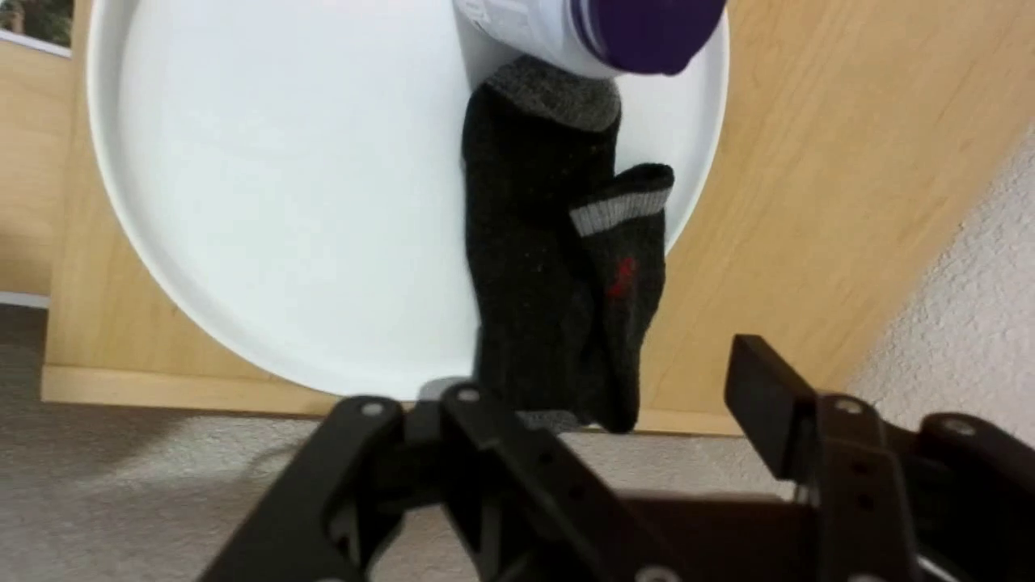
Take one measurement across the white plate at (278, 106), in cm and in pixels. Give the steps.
Actual span ≈ 13.6 cm
Opposite edges: (111, 199), (462, 199)
Span in the image = 462 - 111 = 351 px
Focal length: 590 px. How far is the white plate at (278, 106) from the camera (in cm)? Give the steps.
Depth = focal length · actual span / span in the image = 590 · 13.6 / 351 = 22.9 cm
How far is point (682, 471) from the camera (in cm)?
60.8
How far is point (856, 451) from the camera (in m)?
0.100
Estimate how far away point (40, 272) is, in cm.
26.5
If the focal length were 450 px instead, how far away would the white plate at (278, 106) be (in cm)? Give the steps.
Depth = focal length · actual span / span in the image = 450 · 13.6 / 351 = 17.4 cm
